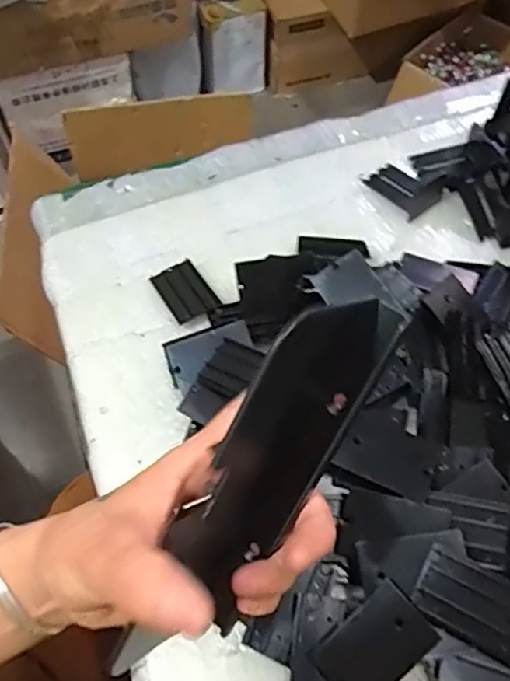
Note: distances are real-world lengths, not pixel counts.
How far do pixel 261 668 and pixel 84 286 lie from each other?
0.285m

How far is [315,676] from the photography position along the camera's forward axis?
0.318m

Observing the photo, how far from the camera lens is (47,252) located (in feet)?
1.538

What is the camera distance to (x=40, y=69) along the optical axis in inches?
54.24

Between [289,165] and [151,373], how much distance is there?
228mm

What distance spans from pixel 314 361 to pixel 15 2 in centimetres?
133.0

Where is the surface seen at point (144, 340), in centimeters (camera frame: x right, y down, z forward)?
(-8.1, 0.0, 43.1)

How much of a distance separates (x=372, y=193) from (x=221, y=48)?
1305 millimetres

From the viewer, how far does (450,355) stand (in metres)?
0.364

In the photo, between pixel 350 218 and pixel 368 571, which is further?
pixel 350 218

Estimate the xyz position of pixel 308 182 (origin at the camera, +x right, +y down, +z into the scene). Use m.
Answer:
(0.045, -0.137, 0.507)

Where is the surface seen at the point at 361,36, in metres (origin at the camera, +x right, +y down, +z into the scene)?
(0.281, -0.805, 1.543)

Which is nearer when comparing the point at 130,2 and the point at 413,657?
the point at 413,657

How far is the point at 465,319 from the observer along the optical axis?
0.366m

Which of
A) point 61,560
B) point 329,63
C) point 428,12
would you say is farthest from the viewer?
point 329,63

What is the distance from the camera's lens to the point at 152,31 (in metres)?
1.400

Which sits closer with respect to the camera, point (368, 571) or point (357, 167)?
point (368, 571)

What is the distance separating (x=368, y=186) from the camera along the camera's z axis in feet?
1.664

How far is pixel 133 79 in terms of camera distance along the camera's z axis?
1537 mm

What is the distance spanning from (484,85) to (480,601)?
1.552 feet

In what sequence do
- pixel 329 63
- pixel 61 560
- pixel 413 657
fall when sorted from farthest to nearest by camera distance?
pixel 329 63 → pixel 413 657 → pixel 61 560

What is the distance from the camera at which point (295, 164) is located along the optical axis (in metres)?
0.516

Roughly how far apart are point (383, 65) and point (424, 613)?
1.703 meters
